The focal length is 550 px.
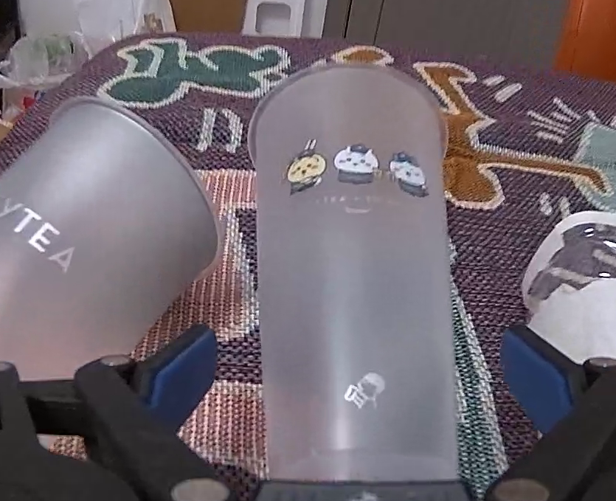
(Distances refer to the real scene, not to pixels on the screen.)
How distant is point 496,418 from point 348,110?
0.431ft

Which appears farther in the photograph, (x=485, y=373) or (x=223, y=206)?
(x=223, y=206)

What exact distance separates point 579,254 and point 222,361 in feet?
0.462

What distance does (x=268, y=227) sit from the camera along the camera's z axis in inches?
7.23

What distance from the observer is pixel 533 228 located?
0.920 feet

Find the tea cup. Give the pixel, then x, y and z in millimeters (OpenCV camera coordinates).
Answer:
(21, 271), at (-85, 8, 147)

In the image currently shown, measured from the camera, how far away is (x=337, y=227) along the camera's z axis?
0.170 metres

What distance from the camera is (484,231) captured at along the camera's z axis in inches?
10.78

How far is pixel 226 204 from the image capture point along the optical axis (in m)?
0.271

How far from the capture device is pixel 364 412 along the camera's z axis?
0.450ft

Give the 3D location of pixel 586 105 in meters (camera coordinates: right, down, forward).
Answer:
(0.226, -0.116, 0.397)

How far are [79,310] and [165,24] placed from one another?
57.09 inches

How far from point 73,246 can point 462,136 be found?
25.1 centimetres

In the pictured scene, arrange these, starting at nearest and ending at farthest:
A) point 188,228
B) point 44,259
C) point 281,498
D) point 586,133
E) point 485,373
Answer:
1. point 281,498
2. point 44,259
3. point 188,228
4. point 485,373
5. point 586,133

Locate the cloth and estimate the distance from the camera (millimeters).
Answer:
(552, 167), 323 millimeters

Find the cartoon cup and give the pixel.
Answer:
(356,271)

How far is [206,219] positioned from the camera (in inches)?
7.33

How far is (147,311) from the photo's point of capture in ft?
0.609

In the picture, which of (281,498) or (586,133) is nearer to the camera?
(281,498)

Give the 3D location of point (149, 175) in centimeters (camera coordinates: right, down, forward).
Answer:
(-5.1, -2.3, 17.0)
